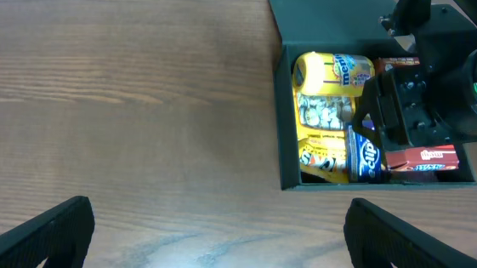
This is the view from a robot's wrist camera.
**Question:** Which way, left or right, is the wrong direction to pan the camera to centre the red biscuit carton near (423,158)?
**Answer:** Left.

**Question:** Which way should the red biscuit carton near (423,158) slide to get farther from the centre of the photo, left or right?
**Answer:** Right.

